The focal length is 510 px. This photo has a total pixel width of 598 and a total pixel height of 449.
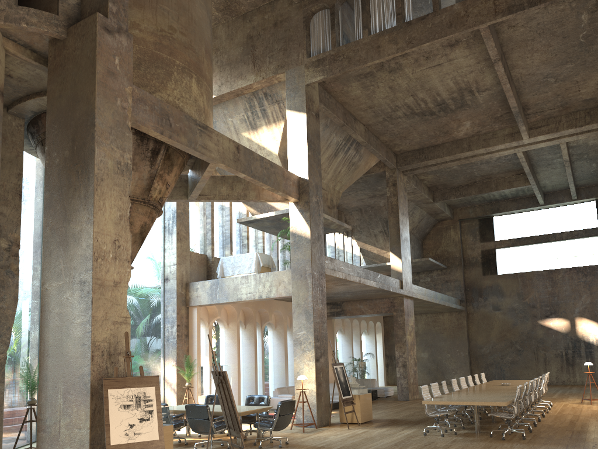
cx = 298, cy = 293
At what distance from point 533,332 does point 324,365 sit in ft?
54.5

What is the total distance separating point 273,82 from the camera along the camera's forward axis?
1438 cm

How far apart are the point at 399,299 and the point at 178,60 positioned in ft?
39.9

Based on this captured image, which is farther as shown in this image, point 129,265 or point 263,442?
point 263,442

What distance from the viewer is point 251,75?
1442 cm

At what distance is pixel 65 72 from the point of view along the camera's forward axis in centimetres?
726

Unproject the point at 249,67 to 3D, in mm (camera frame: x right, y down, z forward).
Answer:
(-1393, -6384, 14485)

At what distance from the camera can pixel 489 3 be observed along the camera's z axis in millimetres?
11158

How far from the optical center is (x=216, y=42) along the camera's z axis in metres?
15.2

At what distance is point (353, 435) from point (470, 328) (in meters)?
17.8

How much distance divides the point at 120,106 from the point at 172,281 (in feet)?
27.8

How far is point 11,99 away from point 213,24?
7.95 m

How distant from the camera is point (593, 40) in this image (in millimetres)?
12876

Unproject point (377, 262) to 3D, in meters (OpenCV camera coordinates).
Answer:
(4.16, -1.65, 27.21)

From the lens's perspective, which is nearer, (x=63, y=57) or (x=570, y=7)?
(x=63, y=57)

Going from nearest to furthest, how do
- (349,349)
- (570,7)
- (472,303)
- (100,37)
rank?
(100,37)
(570,7)
(349,349)
(472,303)

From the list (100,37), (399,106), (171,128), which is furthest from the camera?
(399,106)

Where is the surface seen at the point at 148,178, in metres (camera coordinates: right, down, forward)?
(-2.98, -2.28, 10.12)

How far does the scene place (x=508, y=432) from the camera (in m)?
10.8

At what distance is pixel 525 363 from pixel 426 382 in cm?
503

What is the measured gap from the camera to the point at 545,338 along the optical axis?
25.2 metres

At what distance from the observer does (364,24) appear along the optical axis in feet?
41.7

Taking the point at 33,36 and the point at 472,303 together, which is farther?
the point at 472,303
